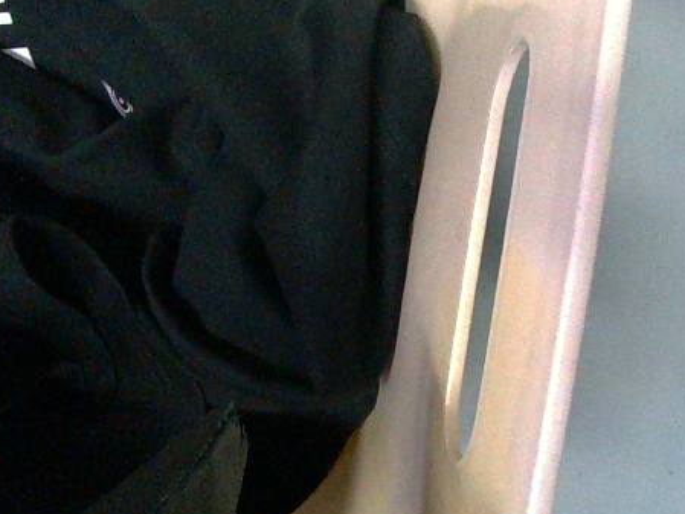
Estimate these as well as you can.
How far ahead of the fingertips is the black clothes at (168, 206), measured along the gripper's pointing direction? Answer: About 0.147 m.
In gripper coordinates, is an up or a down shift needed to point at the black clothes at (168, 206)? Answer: Shift down.
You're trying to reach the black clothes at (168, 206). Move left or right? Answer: Left, as far as I can tell.
